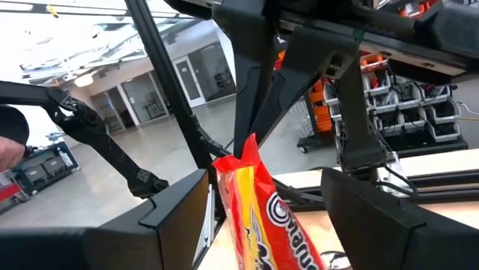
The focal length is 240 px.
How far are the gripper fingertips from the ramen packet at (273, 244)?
2.9 centimetres.
